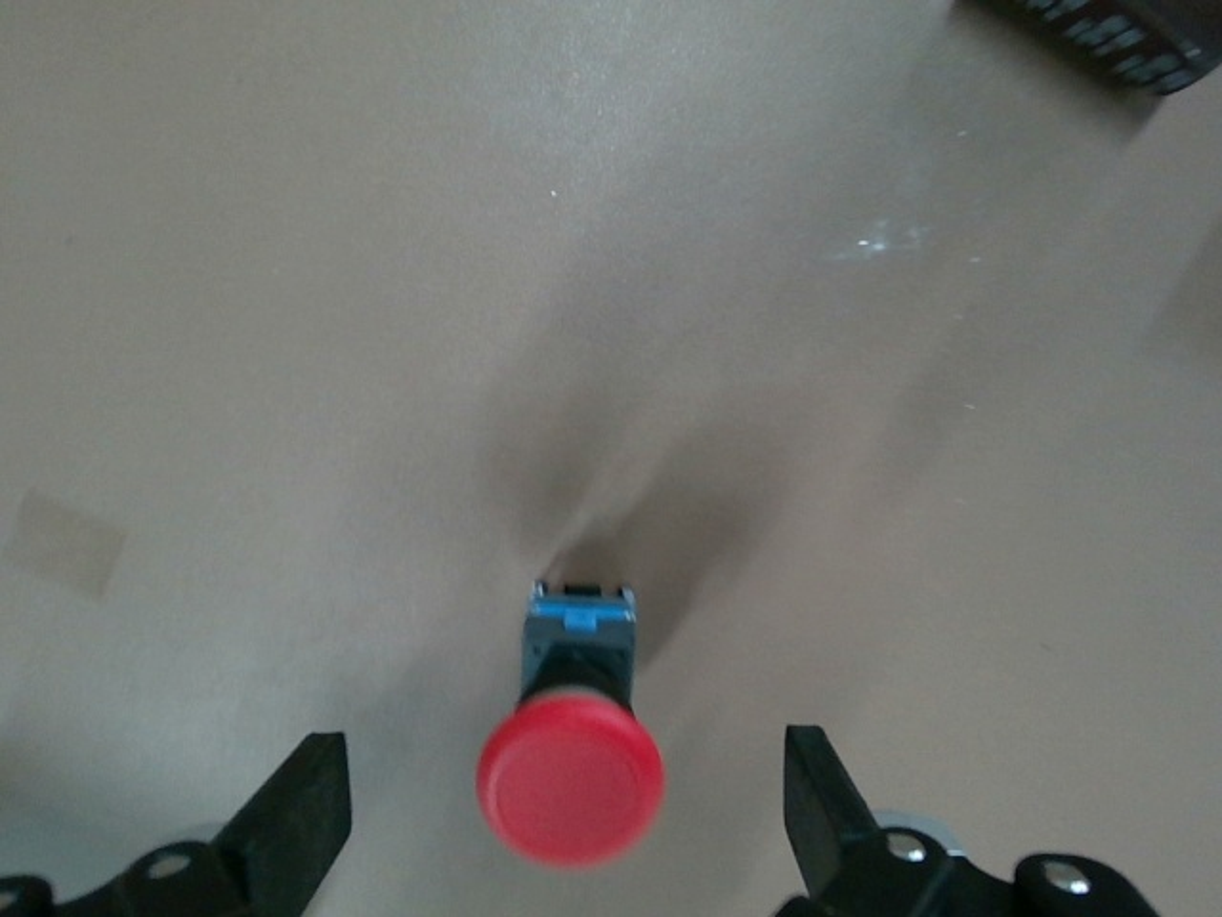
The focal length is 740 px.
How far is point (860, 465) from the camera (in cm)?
21.6
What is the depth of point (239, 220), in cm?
19.8
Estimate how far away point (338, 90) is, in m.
0.19
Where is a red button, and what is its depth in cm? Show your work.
Pixel: (569, 778)
Edges: (478, 781), (663, 781)
Apparent size = 663 - 478 = 185 px
Real size: about 3.8 cm
Depth = focal length * real size / apparent size = 740 * 3.8 / 185 = 15.2 cm
